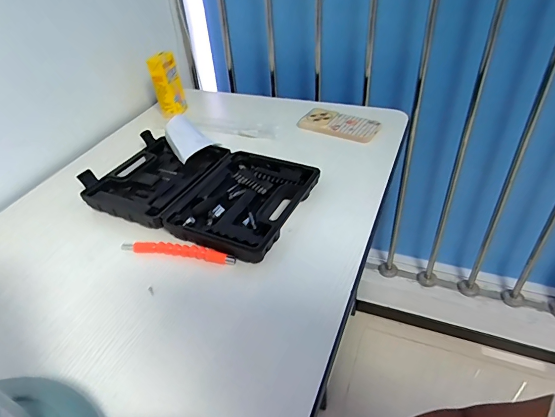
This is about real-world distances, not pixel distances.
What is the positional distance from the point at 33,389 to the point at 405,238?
1148 mm

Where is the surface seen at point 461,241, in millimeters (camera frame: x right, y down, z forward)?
(599, 107, 1259)

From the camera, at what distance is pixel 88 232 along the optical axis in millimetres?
602

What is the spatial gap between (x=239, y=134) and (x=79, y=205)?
1.110 ft

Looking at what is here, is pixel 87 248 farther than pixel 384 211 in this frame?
No

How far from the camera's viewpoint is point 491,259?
4.063 feet

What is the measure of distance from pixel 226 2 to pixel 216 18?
7.0cm

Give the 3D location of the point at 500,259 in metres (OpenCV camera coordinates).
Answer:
(0.714, 0.162, 1.236)

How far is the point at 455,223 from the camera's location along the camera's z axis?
4.129ft

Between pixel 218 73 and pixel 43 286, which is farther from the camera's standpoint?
pixel 218 73

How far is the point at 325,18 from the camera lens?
0.914 m

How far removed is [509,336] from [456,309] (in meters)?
0.174

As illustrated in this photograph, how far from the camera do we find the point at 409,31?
93.8cm

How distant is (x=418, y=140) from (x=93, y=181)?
89.4cm

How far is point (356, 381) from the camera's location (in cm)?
118.5

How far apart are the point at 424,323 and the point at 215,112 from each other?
0.966 m

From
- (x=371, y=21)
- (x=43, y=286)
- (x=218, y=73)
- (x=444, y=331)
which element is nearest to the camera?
(x=43, y=286)

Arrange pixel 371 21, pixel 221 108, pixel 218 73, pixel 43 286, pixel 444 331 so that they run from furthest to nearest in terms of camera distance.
pixel 444 331 > pixel 218 73 > pixel 221 108 > pixel 371 21 > pixel 43 286

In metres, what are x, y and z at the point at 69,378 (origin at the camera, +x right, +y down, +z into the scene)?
(-0.220, 0.180, 0.410)

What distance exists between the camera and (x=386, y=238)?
132.2 centimetres

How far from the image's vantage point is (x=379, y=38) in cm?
101.9

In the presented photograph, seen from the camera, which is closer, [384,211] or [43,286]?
[43,286]

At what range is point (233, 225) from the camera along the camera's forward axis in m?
0.555
